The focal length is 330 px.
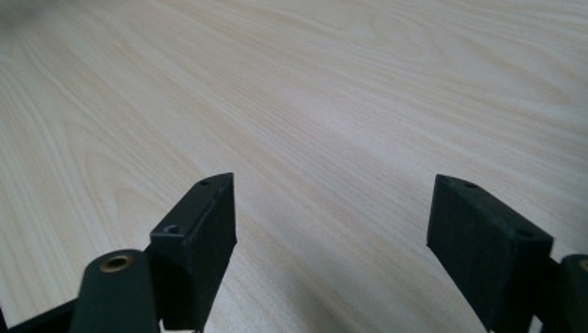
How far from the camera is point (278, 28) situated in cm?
22.3

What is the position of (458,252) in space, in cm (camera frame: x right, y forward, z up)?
(4.1, 8.1, -2.1)

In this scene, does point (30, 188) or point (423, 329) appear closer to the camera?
point (423, 329)

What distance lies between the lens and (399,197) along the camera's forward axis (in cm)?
13.5

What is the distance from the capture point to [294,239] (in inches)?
5.32

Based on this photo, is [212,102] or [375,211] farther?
[212,102]

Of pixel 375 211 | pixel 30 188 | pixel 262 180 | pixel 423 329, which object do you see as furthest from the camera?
pixel 30 188

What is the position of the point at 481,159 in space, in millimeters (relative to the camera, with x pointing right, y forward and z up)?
(79, 136, 3)

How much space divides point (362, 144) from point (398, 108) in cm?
2.8

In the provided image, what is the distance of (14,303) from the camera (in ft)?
0.49

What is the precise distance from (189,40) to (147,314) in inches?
8.90

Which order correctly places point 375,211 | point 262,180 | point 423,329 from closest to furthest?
point 423,329 → point 375,211 → point 262,180

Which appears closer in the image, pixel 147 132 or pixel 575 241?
pixel 575 241

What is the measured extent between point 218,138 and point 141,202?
0.05 m

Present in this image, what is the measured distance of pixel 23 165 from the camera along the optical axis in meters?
0.20

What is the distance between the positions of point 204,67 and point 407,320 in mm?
186

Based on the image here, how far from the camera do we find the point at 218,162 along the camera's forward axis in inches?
6.61

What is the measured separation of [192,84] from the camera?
0.685 ft

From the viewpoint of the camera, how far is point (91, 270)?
2.45 inches

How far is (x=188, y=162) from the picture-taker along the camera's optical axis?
0.566 ft

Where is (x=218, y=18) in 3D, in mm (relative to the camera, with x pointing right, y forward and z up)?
(-56, 247, 110)

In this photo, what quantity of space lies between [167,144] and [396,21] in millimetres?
154

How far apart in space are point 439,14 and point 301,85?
9.4cm
